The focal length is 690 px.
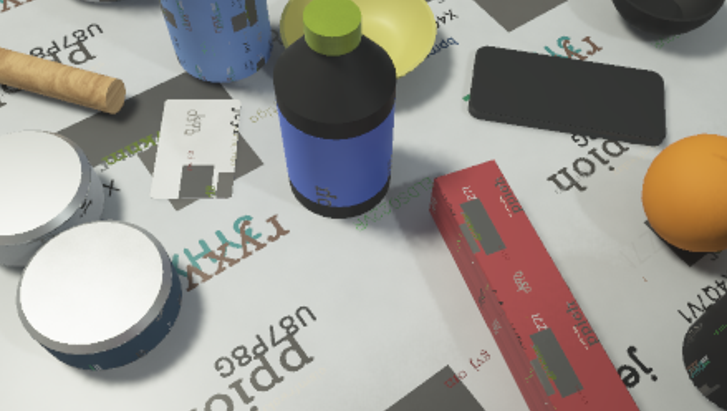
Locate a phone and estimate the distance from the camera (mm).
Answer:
[568,95], 511 mm

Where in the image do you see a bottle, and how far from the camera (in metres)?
[337,111], 0.377 metres

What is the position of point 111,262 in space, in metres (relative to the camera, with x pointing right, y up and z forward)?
(-0.143, -0.034, 0.405)

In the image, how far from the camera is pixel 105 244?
0.412m

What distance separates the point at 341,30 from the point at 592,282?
0.225 m

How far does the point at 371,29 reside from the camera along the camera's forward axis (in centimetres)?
55.2

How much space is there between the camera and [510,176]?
1.579 feet

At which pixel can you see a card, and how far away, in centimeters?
(196, 149), 49.2 centimeters

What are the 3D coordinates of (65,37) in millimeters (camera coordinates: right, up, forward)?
(-225, 127, 550)

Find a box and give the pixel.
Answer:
[542, 332]

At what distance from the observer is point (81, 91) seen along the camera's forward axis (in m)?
0.493

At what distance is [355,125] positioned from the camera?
383 millimetres

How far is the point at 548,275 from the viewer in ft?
1.295

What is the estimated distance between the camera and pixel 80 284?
1.305 ft

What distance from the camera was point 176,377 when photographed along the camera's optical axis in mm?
404
